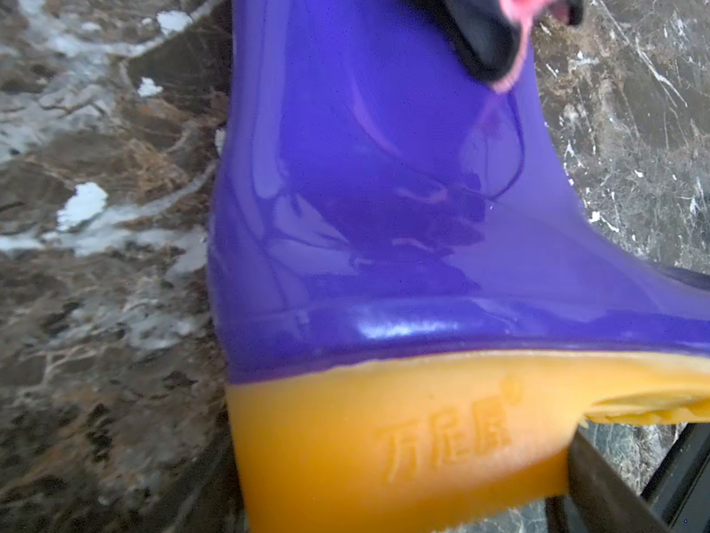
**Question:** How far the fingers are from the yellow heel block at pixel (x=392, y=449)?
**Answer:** 3.5 cm

